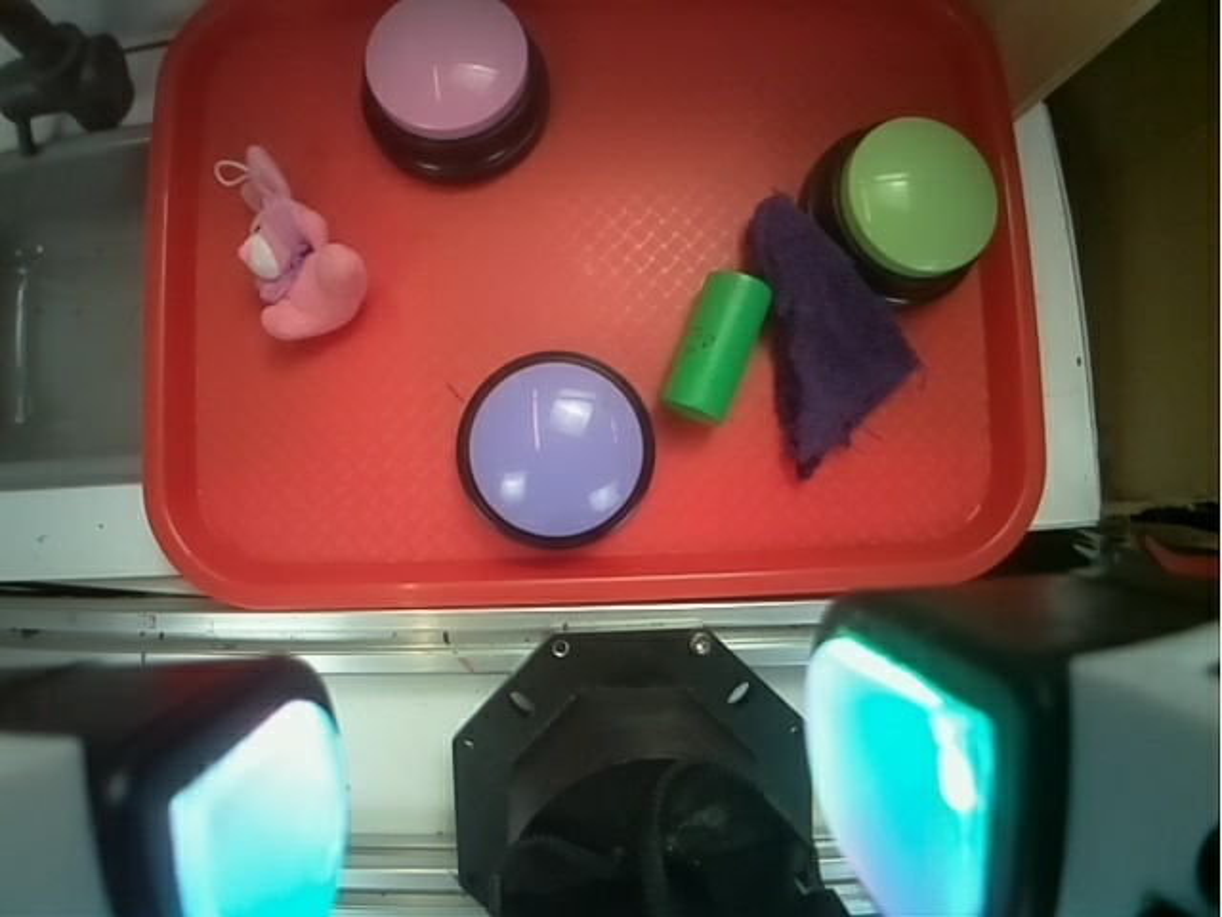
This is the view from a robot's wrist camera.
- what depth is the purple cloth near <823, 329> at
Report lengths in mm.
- That's 267 millimeters.
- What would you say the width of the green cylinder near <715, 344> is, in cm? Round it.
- Probably around 3 centimeters.
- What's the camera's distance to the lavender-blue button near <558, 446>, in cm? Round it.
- The lavender-blue button near <558, 446> sits about 25 centimeters away.
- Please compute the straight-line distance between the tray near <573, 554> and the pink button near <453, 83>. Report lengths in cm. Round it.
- About 21 centimeters apart.
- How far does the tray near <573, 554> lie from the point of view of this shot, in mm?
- It's about 280 millimeters away.
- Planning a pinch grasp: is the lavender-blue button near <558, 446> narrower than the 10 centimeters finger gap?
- Yes
